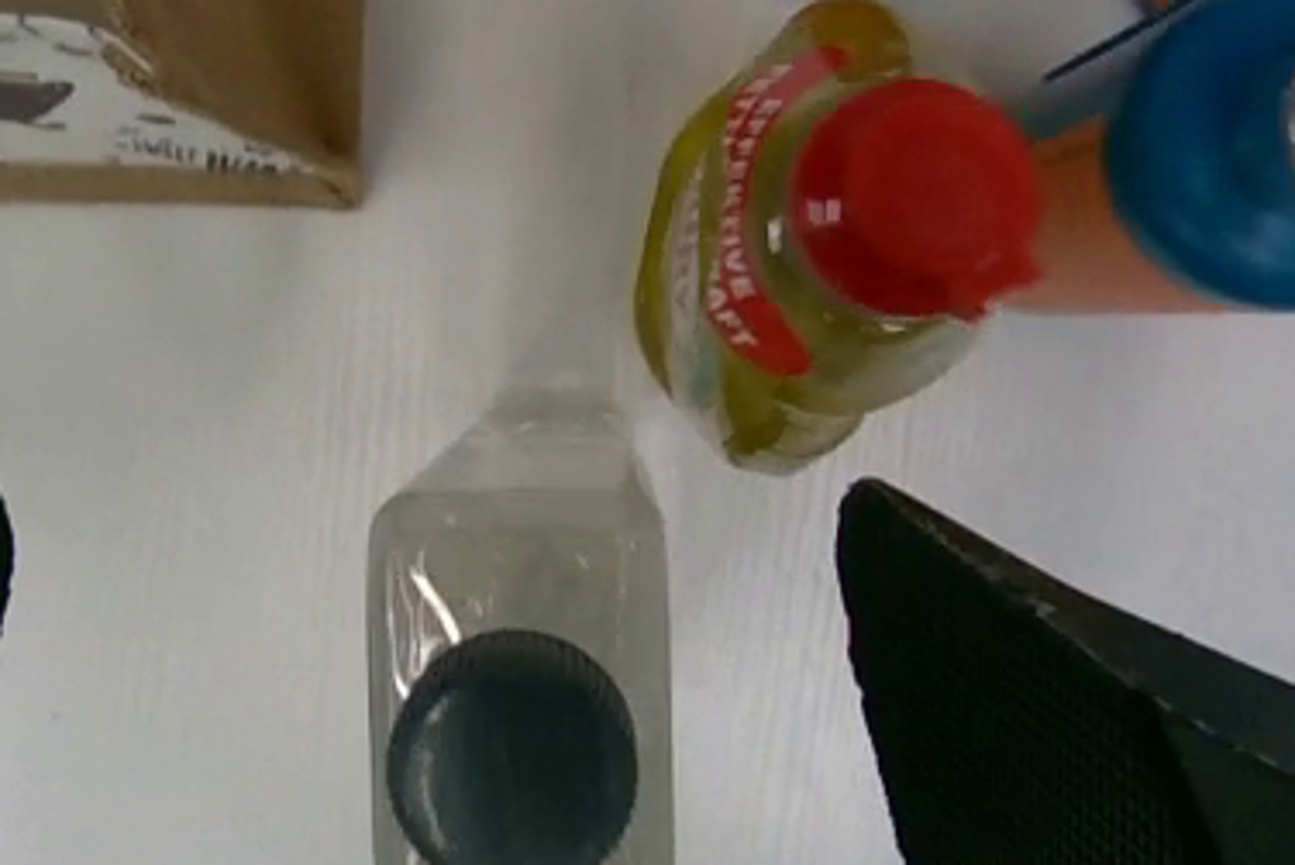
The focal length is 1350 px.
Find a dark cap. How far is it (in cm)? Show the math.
Location: (518, 732)
Endpoints: (403, 700), (624, 827)
Apparent size = √((624 − 403)² + (827 − 700)²) = 255 px
Real size ≈ 3.5 cm
Depth = focal length × real size / apparent size = 1350 × 3.5 / 255 = 18.5 cm
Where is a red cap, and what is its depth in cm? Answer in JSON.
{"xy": [831, 236], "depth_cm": 16.6}
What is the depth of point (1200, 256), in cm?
21.6
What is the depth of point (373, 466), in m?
0.368
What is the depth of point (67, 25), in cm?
21.6
